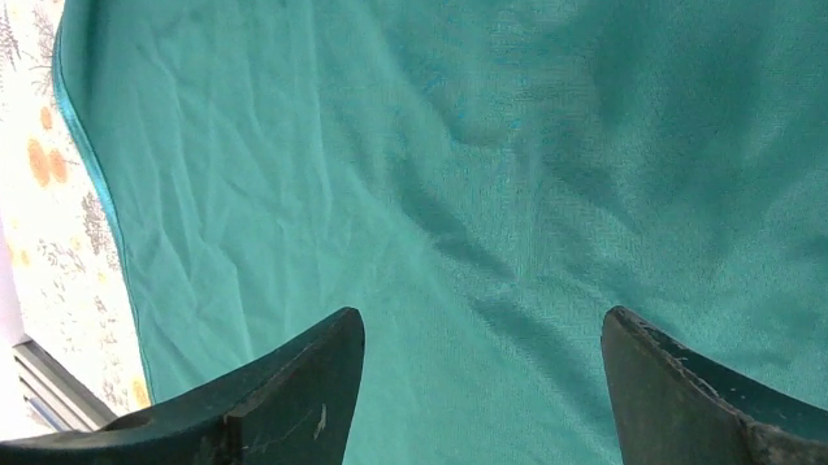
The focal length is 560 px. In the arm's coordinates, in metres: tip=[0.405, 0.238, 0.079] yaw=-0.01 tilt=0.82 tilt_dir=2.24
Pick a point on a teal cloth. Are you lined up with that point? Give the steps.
Teal cloth: pixel (481, 133)
Going straight down, the gripper lands at: (596, 253)
Gap right in the picture ≈ -0.050 m
Gap up in the picture ≈ 0.042 m
Picture right, in the arm's axes = (cos(yaw), sin(yaw)) = (cos(-0.01), sin(-0.01)) = (1.000, -0.010)
Picture up, in the arm's axes = (-sin(yaw), cos(yaw)) = (0.010, 1.000)
Move = gap right × picture right + gap up × picture up = -0.050 × (1.000, -0.010) + 0.042 × (0.010, 1.000) = (-0.050, 0.043) m
Target = tip + move = (0.405, 0.238) + (-0.050, 0.043) = (0.355, 0.281) m
Length of the move = √((-0.050)² + 0.043²) = 0.066 m
Lined up (within 0.02 m)? 0.066 ≥ 0.02, so no
